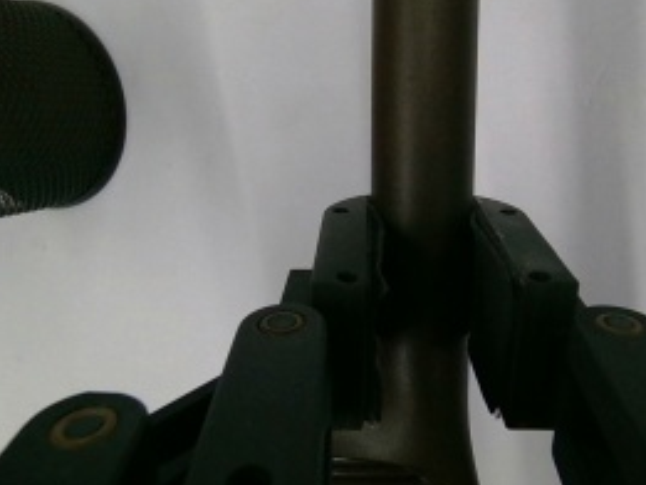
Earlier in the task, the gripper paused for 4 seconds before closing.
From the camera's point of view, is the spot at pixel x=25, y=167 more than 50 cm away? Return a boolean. false
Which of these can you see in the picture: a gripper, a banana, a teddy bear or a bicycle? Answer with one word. Gripper
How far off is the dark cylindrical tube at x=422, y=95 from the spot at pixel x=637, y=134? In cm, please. 11.2 cm
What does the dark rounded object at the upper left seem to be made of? Dark mesh, possibly metal
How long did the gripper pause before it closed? It paused for 4 seconds before closing.
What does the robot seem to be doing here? Gripping a dark cylindrical object
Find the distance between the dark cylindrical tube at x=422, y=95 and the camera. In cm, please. 8.0 cm
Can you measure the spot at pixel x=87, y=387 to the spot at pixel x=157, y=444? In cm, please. 22.1 cm
